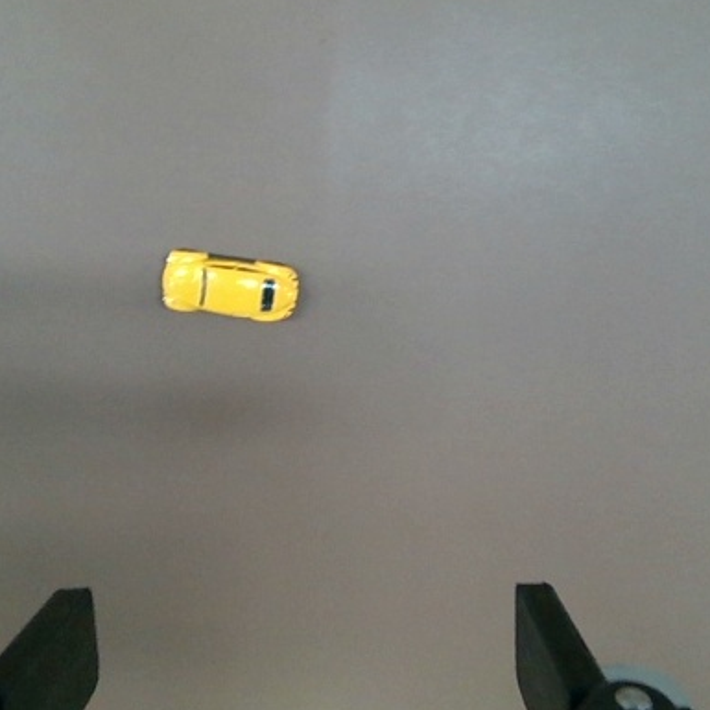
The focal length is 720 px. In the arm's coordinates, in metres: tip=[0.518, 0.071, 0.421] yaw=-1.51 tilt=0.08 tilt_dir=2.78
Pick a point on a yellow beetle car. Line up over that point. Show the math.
Yellow beetle car: pixel (200, 283)
Where the gripper would land: (354, 311)
Offset right in the image ≈ -0.116 m
Offset up in the image ≈ 0.028 m
Image right, in the arm's axes = (cos(yaw), sin(yaw)) = (cos(-1.51), sin(-1.51)) = (0.061, -0.998)
Image up, in the arm's axes = (-sin(yaw), cos(yaw)) = (0.998, 0.061)
Move = offset right × image right + offset up × image up = -0.116 × (0.061, -0.998) + 0.028 × (0.998, 0.061) = (0.021, 0.117) m
Goal = tip + move = (0.518, 0.071) + (0.021, 0.117) = (0.539, 0.188) m
Length of the move = √(0.021² + 0.117²) = 0.119 m
Lined up to begin with (within 0.02 m)? 0.119 ≥ 0.02, so no
